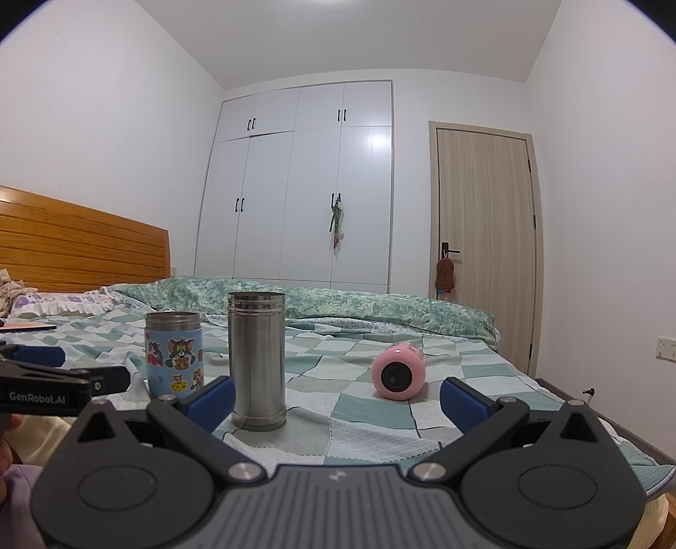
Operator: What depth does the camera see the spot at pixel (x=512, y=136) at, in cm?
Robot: I'd estimate 201.8 cm.
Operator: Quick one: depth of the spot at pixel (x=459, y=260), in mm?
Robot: Looks like 2133 mm.
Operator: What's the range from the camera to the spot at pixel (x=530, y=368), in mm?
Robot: I'd estimate 2021 mm.
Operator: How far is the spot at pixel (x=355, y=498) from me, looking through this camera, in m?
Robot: 0.048 m.
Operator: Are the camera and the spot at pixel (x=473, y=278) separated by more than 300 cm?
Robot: no
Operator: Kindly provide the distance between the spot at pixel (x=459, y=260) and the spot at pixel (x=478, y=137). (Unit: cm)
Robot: Approximately 104.8 cm.
